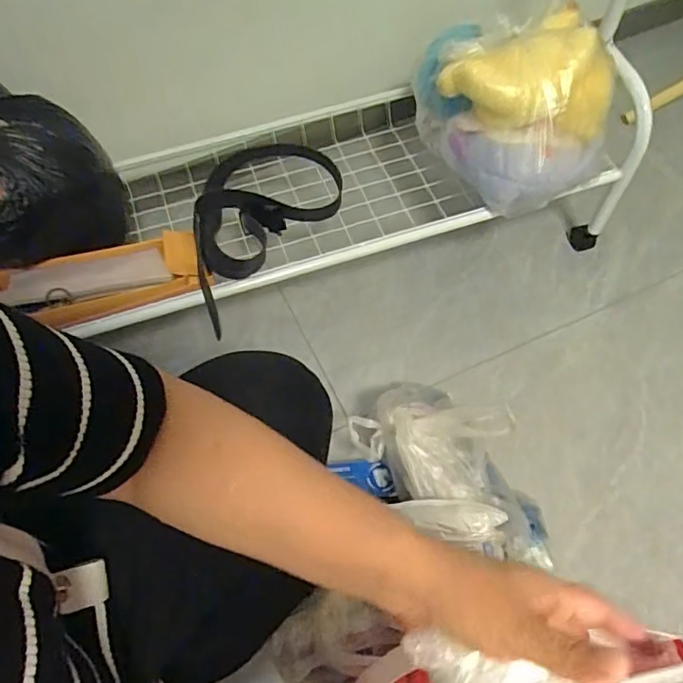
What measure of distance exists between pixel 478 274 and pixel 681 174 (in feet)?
1.65

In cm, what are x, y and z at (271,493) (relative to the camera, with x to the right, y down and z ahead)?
(-4.3, 9.3, 33.5)

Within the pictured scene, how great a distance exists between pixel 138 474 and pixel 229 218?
1.927 ft

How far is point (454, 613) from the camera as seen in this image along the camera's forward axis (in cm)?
29.6

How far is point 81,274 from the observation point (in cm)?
72.1

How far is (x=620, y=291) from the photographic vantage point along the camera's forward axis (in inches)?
37.78

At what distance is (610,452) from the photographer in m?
0.82

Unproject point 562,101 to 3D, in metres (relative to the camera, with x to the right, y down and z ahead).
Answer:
(0.278, -0.303, 0.713)

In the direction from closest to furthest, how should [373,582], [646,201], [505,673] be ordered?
[505,673] → [373,582] → [646,201]

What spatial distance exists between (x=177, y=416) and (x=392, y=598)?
6.85 inches

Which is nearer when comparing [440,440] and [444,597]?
[444,597]

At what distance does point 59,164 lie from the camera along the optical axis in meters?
0.68

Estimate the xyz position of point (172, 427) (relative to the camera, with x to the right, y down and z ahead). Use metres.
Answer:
(-0.110, 0.056, 0.354)

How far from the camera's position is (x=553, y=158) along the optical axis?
75.2cm

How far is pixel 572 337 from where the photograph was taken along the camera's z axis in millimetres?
914

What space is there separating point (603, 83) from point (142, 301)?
655mm

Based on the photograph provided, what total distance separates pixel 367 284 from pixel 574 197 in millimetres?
398

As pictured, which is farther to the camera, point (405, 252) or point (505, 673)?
point (405, 252)

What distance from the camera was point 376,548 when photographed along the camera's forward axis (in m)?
0.32

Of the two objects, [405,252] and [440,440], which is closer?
[440,440]

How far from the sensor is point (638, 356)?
891 millimetres

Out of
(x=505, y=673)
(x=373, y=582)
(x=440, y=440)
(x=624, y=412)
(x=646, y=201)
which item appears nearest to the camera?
(x=505, y=673)

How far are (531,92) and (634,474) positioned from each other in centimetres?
54.4
